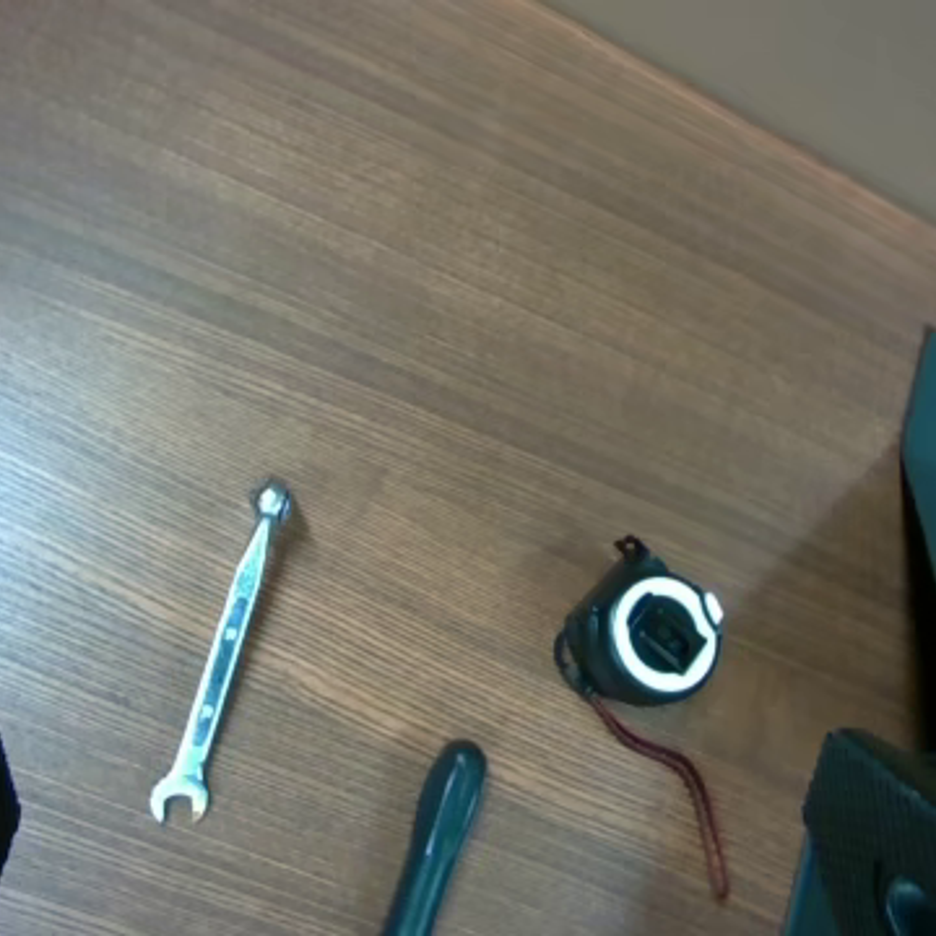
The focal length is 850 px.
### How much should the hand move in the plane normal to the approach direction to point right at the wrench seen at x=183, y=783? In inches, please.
It's 3.3in to the left and 6.4in down.

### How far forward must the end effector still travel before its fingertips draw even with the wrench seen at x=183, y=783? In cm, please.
Approx. 15.2cm.

